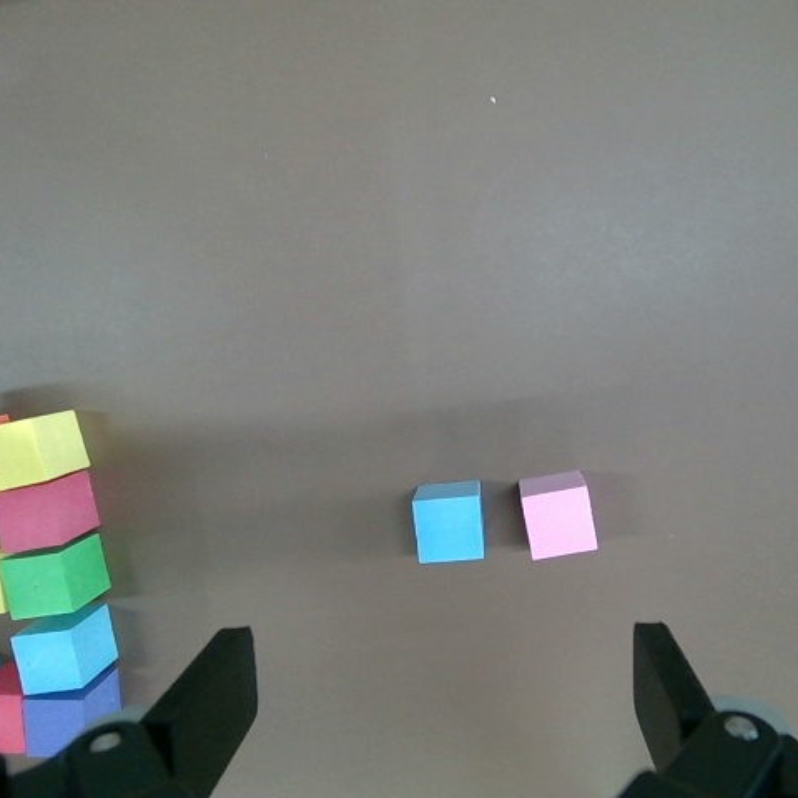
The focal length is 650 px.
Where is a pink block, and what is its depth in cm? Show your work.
Location: (49, 514)
Edges: (38, 485), (54, 546)
Size in the image = √((54 - 38)² + (546 - 485)²) = 63 px
True size ≈ 5.9 cm
Distance from the camera = focal length · true size / size in the image = 650 · 5.9 / 63 = 60.9 cm
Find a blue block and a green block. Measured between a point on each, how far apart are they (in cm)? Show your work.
Blue block: at (448, 511), depth ≈ 58.6 cm
Green block: at (54, 581), depth ≈ 60.2 cm
Difference across the image ≈ 38.0 cm
Depth difference = 60.2 - 58.6 = 1.6 cm
Distance = √(difference across the image² + depth difference²) = √(38.0² + 1.6²) = 38.0 cm
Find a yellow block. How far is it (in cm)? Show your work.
Location: (24, 453)
Edges: (23, 419), (37, 482)
Size in the image = √((37 - 23)² + (482 - 419)²) = 65 px
True size ≈ 5.9 cm
Distance from the camera = focal length · true size / size in the image = 650 · 5.9 / 65 = 59.0 cm
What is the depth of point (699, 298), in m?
0.61
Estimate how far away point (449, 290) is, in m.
0.62
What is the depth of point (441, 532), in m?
0.59
